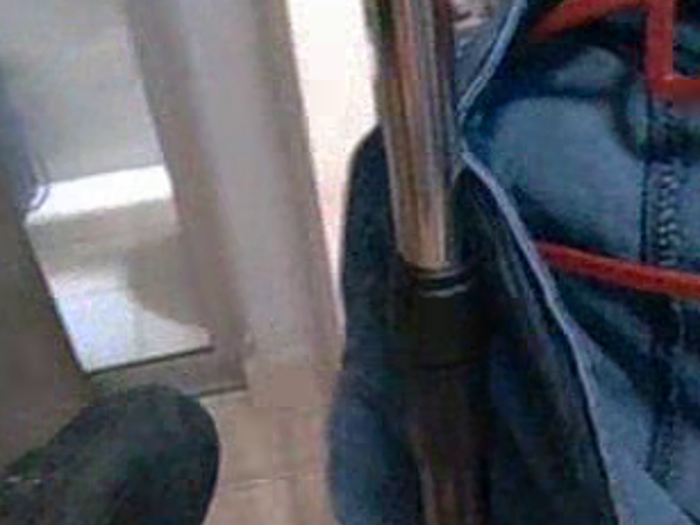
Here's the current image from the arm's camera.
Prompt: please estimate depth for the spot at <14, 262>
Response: About 110.5 cm

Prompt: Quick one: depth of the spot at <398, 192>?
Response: About 26.5 cm

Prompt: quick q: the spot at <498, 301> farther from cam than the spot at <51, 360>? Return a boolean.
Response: False

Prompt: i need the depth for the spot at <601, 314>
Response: About 30.5 cm

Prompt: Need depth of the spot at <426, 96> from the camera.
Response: About 24.8 cm

